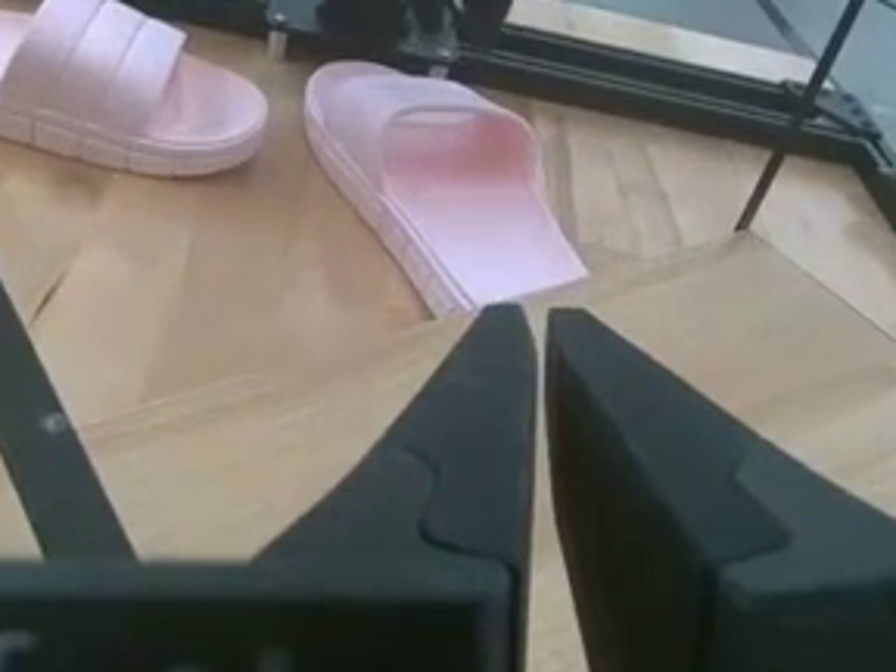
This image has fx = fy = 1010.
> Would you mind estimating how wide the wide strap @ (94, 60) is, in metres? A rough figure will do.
0.07m
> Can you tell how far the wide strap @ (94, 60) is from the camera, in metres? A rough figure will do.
0.48m
